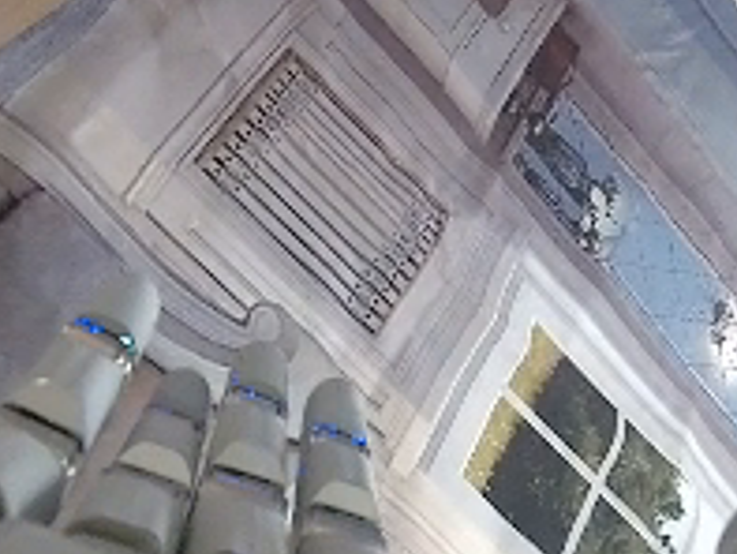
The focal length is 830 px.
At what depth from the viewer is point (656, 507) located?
0.79 m

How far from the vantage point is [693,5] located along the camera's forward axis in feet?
3.26

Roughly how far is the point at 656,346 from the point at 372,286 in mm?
329

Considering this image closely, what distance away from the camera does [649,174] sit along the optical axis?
2.925 feet

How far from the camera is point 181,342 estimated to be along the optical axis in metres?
0.60

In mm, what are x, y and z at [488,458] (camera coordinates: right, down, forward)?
(105, 148, 710)

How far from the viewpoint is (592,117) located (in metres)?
0.87

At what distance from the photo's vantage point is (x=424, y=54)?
0.79 metres

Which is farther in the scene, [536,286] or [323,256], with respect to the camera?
[536,286]

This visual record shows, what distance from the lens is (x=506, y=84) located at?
826mm

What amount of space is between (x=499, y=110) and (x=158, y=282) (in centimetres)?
37.5

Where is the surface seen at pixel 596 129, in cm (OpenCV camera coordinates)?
(23.4, -13.5, 87.0)

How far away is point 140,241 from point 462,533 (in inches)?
13.17

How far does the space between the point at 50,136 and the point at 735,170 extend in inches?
28.78

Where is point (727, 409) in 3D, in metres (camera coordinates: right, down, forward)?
(0.383, 0.133, 0.866)

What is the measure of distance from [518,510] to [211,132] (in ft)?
1.27

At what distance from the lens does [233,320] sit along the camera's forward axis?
0.63m

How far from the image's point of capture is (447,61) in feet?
2.61

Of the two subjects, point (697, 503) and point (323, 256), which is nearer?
point (323, 256)

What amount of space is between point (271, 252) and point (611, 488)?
1.255 ft
